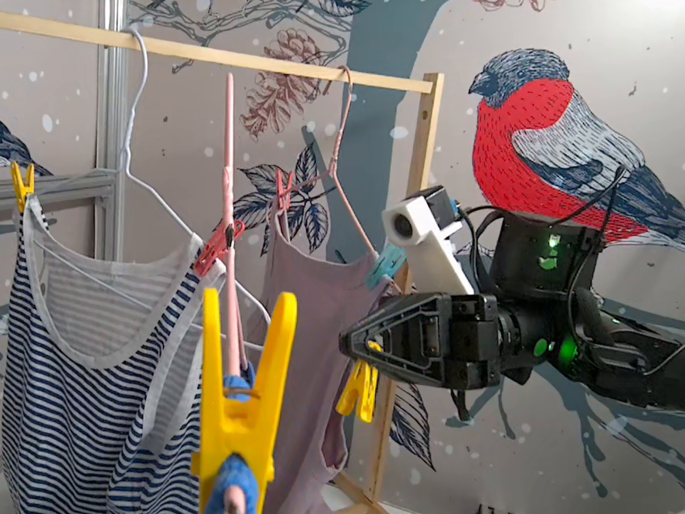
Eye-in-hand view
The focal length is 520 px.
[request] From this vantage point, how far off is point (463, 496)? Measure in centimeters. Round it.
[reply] About 93 cm.
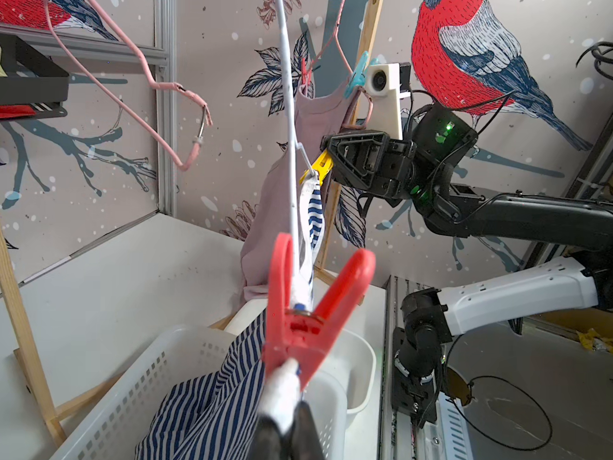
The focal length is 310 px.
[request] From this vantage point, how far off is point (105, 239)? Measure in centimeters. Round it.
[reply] About 79 cm.
